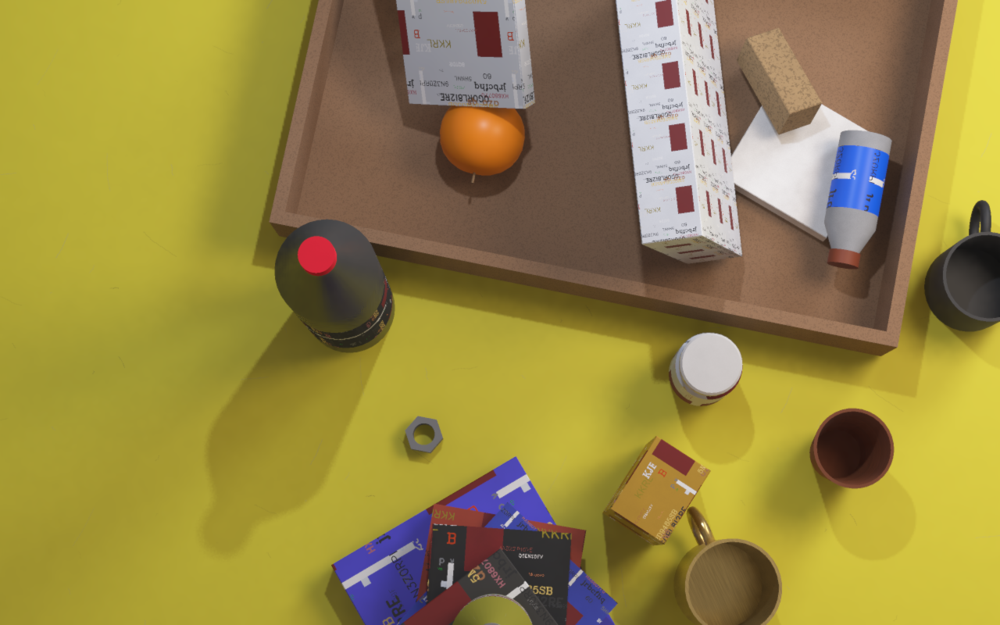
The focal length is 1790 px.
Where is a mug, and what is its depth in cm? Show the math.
Location: (726, 580)
Edges: (680, 562), (781, 582)
Span in pixels = sqrt((781 - 680)**2 + (582 - 562)**2) = 103 px
Real span ~ 9.3 cm
Depth = focal length * real span / span in pixels = 1790 * 9.3 / 103 = 161.6 cm
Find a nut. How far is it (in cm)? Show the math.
Location: (418, 423)
Edges: (418, 416), (430, 452)
Span in pixels = sqrt((430 - 418)**2 + (452 - 416)**2) = 38 px
Real span ~ 3.7 cm
Depth = focal length * real span / span in pixels = 1790 * 3.7 / 38 = 174.3 cm
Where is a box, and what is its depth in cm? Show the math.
Location: (656, 491)
Edges: (631, 531), (681, 452)
Span in pixels = sqrt((681 - 631)**2 + (531 - 452)**2) = 93 px
Real span ~ 8.4 cm
Depth = focal length * real span / span in pixels = 1790 * 8.4 / 93 = 161.7 cm
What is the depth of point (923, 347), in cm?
174.8
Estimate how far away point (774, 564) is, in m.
1.609
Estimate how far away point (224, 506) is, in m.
1.730
